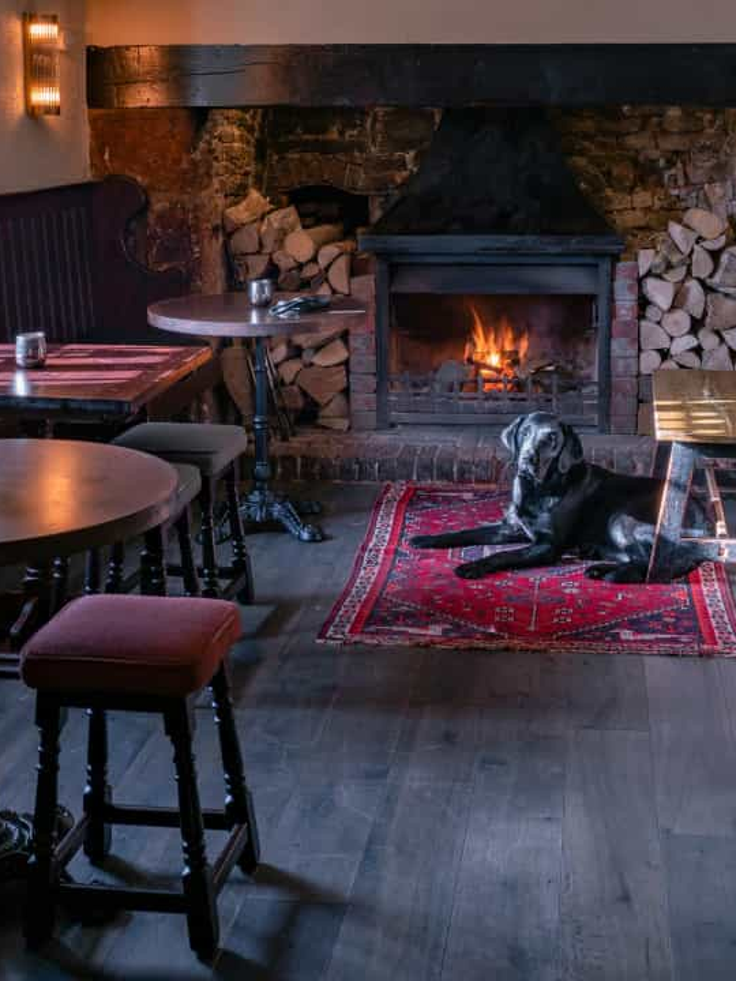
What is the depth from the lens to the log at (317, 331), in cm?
626.2
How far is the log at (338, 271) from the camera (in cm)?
620.3
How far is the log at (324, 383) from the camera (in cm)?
626.6
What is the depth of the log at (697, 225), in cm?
621.9
